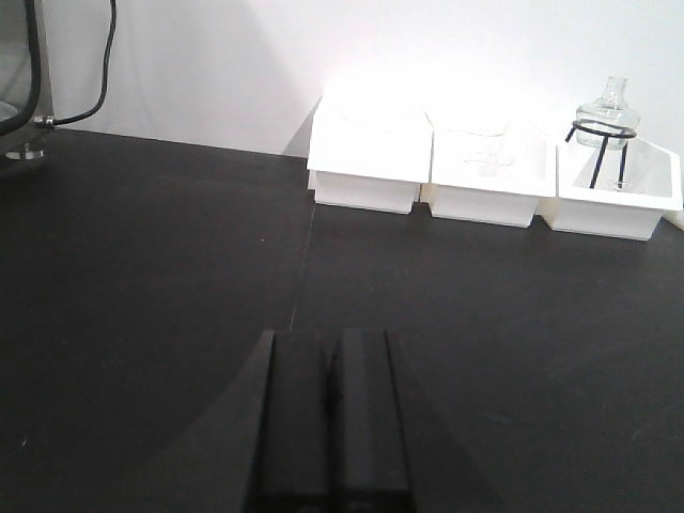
the spot at column 320, row 137 or the spot at column 617, row 52 nearer to camera
Use a full sentence.
=> Of the spot at column 320, row 137 and the spot at column 617, row 52, nearest the camera position is the spot at column 320, row 137.
At what distance from the camera does the spot at column 533, row 187 appear? Round it. Use a full sentence.
=> The range from the camera to the spot at column 533, row 187 is 66 cm.
Does the spot at column 144, row 316 appear deeper in the image than the spot at column 50, row 413? (yes/no)
=> yes
how far away is the spot at column 612, row 267 from the camera in this shot
Round it. Use a full sentence.
=> The photo places the spot at column 612, row 267 at a depth of 62 cm.
distance camera the spot at column 566, row 29
Round it. Use a full sentence.
=> In this image, the depth of the spot at column 566, row 29 is roughly 79 cm.
Compute the norm of the vector from the spot at column 566, row 29 to the spot at column 612, row 267. Round it. Use a full sentence.
=> The 3D distance between the spot at column 566, row 29 and the spot at column 612, row 267 comes to 39 cm.
